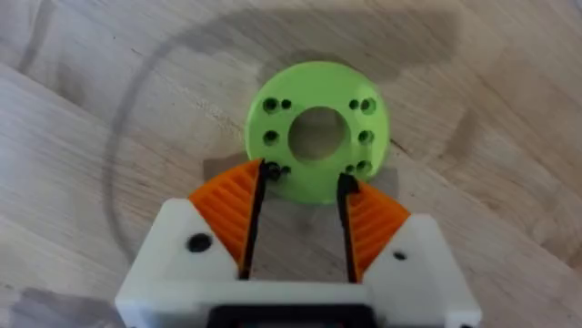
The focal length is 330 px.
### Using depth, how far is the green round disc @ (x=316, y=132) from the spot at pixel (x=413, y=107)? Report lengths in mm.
66 millimeters

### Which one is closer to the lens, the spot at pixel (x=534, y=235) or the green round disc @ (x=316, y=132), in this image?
the green round disc @ (x=316, y=132)

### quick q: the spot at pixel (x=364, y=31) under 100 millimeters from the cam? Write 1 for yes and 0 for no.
0

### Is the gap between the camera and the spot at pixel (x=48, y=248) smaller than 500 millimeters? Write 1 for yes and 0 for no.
1

